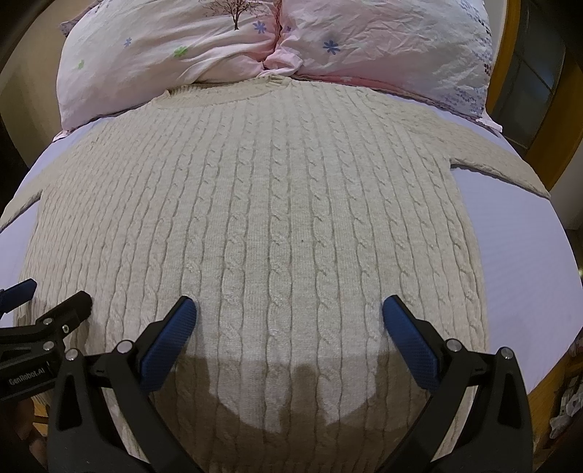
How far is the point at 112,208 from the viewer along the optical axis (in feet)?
0.530

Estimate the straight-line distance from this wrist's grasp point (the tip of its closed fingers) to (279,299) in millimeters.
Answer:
8

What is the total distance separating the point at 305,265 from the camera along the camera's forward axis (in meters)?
0.140

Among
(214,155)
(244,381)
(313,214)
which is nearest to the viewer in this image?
(244,381)

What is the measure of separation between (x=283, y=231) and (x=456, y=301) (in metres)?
0.137

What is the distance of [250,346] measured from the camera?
4.52 inches

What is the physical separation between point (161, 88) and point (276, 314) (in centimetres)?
41.7

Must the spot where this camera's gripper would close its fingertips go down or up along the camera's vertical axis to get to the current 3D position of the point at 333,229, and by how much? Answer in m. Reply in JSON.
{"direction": "up", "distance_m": 0.044}

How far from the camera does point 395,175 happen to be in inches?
7.19

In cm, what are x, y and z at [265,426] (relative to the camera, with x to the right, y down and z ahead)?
(-1.4, 10.3, 9.0)

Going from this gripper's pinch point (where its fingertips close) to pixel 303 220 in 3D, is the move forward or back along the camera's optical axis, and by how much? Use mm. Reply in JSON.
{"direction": "forward", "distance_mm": 28}

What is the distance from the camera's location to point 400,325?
0.101 meters

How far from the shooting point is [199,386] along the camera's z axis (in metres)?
0.100

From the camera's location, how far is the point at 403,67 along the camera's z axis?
27.0 cm

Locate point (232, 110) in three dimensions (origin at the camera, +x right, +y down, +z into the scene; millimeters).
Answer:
(-74, -163, 242)

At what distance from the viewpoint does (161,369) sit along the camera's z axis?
72 mm

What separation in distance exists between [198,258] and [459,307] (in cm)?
18.8

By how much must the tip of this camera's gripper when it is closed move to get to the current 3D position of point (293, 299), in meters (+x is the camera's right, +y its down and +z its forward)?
(0.000, -0.001, 0.000)

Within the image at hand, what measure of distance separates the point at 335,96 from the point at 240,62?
0.182 m

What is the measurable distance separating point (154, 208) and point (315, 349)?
162 millimetres

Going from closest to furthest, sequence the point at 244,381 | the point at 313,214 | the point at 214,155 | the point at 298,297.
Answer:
the point at 244,381 → the point at 298,297 → the point at 313,214 → the point at 214,155

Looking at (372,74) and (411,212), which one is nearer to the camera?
(411,212)

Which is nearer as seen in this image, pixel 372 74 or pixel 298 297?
pixel 298 297

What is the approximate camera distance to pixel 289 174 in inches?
7.09

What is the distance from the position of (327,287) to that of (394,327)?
0.155ft

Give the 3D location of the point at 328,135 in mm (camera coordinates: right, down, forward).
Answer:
(39, -107, 212)

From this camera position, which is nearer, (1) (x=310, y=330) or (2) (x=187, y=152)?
(1) (x=310, y=330)
